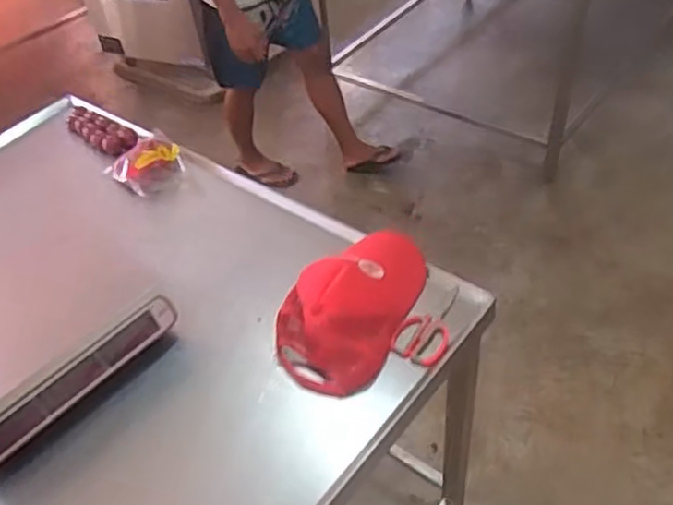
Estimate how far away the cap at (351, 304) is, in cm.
107.7
